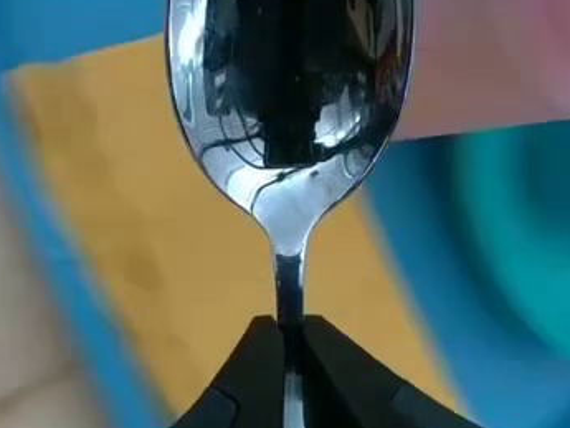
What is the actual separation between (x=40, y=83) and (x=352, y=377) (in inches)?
5.79

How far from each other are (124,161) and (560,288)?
0.232 m

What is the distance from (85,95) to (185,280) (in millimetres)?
76

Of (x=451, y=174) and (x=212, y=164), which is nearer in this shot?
(x=212, y=164)

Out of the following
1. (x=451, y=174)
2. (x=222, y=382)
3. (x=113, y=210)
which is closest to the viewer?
(x=222, y=382)

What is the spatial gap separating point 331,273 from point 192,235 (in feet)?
0.225

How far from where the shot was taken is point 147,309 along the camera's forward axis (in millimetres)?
192

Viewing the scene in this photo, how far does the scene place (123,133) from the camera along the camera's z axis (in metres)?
0.185

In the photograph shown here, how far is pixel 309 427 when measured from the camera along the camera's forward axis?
88 millimetres

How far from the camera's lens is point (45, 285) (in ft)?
0.592

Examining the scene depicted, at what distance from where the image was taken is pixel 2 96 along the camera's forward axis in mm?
166

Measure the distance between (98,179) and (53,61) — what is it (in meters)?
0.046

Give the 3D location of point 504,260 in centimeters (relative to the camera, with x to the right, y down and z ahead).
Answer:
(10.5, 2.3, 26.8)

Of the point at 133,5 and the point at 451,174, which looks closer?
the point at 133,5

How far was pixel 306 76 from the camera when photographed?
0.098 m

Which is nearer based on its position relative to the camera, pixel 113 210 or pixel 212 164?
pixel 212 164

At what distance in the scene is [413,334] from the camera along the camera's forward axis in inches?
10.30

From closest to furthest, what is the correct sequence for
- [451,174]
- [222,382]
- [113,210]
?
[222,382]
[113,210]
[451,174]

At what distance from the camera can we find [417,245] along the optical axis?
0.273 m

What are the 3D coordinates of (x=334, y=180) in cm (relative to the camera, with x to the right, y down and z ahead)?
(0.9, -0.6, 10.1)

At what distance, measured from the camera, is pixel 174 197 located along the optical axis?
19.7cm

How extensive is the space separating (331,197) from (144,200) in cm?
10.6

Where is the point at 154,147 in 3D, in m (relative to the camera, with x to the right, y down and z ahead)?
(-0.048, -0.024, 0.192)
